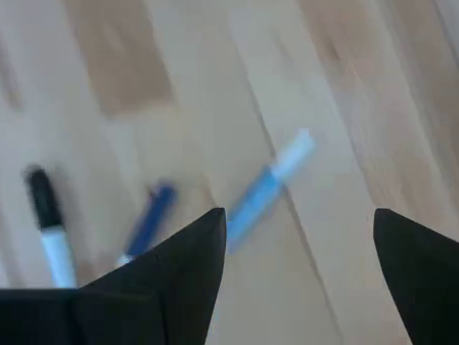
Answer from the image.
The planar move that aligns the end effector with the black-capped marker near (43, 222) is 13.9 cm to the left and 4.3 cm down.
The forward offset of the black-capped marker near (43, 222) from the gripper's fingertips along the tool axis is 6.8 cm.
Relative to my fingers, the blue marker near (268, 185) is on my left.
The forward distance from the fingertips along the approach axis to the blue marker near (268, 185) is 8.1 cm.
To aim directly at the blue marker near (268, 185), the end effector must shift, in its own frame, down.
